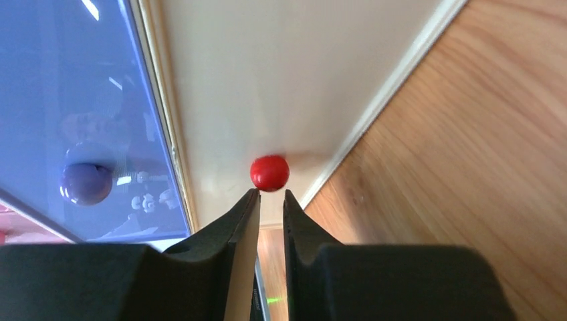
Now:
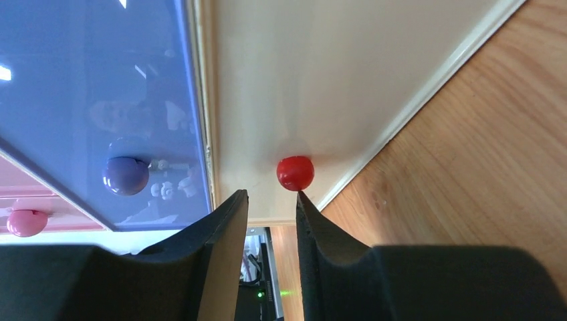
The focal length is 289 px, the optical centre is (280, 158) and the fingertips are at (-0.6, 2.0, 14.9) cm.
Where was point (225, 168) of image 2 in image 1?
[196, 172]
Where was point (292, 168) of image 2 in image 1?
[266, 168]
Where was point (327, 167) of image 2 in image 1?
[303, 165]
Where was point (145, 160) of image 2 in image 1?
[107, 167]
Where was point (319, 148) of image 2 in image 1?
[292, 145]
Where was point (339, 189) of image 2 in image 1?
[318, 187]
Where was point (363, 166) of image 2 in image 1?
[339, 162]
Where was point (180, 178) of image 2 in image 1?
[161, 190]
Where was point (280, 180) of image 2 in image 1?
[254, 182]
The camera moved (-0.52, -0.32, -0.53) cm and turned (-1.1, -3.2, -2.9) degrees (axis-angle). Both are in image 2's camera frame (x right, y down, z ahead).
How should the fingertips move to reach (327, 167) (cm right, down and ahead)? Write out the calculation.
Match in image 1: (303, 165)
Lens distortion: small
With the camera's turn undone = (303, 165) rotated by (1.1, 3.2, 2.9) degrees = (319, 161)
Shift in x = 319 - 327 = -8 px, too small to triangulate
Depth by eye ≈ 14.9 cm
Right of the camera = (x - centre x) · depth / focal length = (327 - 280) · 14.9 / 289 = 2.4 cm
Down from the camera = (y - centre y) · depth / focal length = (167 - 158) · 14.9 / 289 = 0.5 cm
From the fingertips = (right, down, depth) - fingertips = (2.4, 0.5, 14.9) - (-0.6, 2.0, 14.9) = (3.0, -1.5, 0.0) cm
If I closed now, would that point be between the fingertips? maybe
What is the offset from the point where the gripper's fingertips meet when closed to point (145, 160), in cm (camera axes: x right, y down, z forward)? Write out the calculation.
Match in image 1: (107, 167)
Lens distortion: small
With the camera's turn undone = (107, 167) rotated by (1.1, 3.2, 2.9) degrees = (128, 153)
Shift in x = 128 - 145 = -17 px
Pixels from centre = 128 - 280 = -152 px
Depth = (focal length · move right - pixels from centre · move ahead) / shift = (289 · (-0.52) - (-152) · (-0.53)) / (-17) = (-150.28 - 80.56) / (-17) = -230.84 / (-17) = 13.6 cm
Right of the camera = (x - centre x) · depth / focal length = (145 - 280) · 13.6 / 289 = -6.4 cm
Down from the camera = (y - centre y) · depth / focal length = (160 - 158) · 13.6 / 289 = 0.1 cm
From the fingertips = (right, down, depth) - fingertips = (-6.4, 0.1, 13.6) - (-0.6, 2.0, 14.9) = (-5.8, -1.9, -1.3) cm
If I closed now, would that point be between the fingertips? no
